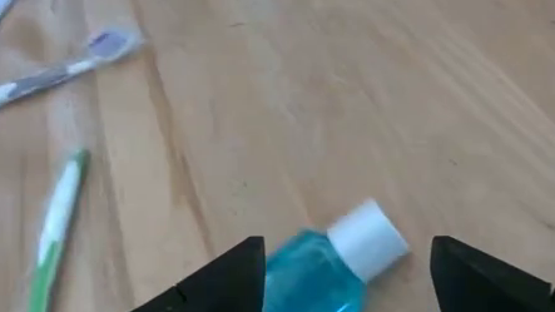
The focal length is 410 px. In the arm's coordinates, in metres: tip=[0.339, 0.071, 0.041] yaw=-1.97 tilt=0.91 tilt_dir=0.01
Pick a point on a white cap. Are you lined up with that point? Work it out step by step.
White cap: at (370, 243)
Spot straight below the gripper: (395, 282)
Offset right in the image ≈ -0.003 m
Offset up in the image ≈ 0.011 m
Image right, in the arm's axes = (cos(yaw), sin(yaw)) = (cos(-1.97), sin(-1.97)) = (-0.389, -0.921)
Image up, in the arm's axes = (-sin(yaw), cos(yaw)) = (0.921, -0.389)
Move = offset right * image right + offset up * image up = -0.003 * (-0.389, -0.921) + 0.011 * (0.921, -0.389) = (0.011, -0.002) m
Goal = tip + move = (0.339, 0.071) + (0.011, -0.002) = (0.350, 0.069) m
Distance to move = sqrt(0.011^2 + (-0.002)^2) = 0.011 m
Lined up (within 0.02 m)? 0.011 < 0.02, so yes
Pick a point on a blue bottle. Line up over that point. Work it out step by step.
Blue bottle: at (322, 267)
Spot straight below the gripper: (395, 282)
Offset right in the image ≈ -0.021 m
Offset up in the image ≈ 0.004 m
Image right, in the arm's axes = (cos(yaw), sin(yaw)) = (cos(-1.97), sin(-1.97)) = (-0.389, -0.921)
Image up, in the arm's axes = (-sin(yaw), cos(yaw)) = (0.921, -0.389)
Move = offset right * image right + offset up * image up = -0.021 * (-0.389, -0.921) + 0.004 * (0.921, -0.389) = (0.012, 0.018) m
Goal = tip + move = (0.339, 0.071) + (0.012, 0.018) = (0.351, 0.089) m
Distance to move = sqrt(0.012^2 + 0.018^2) = 0.022 m
Lined up already (within 0.02 m)? 0.022 >= 0.02, so no
